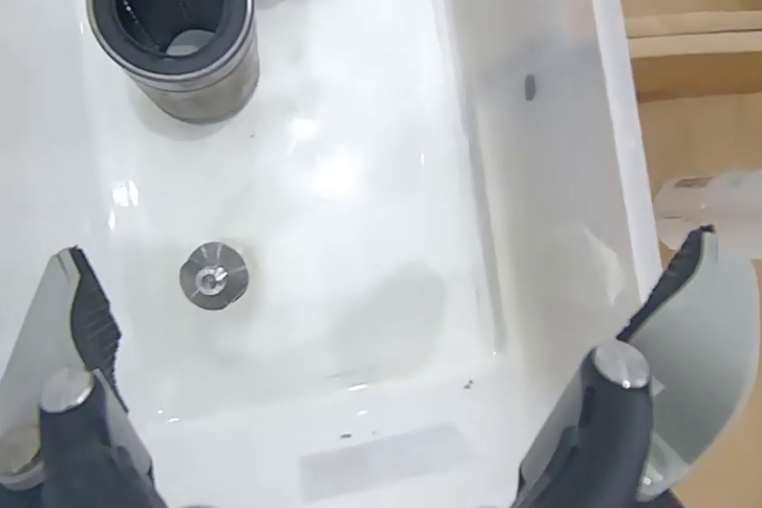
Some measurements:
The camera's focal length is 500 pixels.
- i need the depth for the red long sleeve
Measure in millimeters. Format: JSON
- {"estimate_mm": null}
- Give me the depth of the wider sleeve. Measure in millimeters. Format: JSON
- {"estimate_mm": 213}
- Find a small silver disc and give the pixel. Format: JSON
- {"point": [216, 275]}
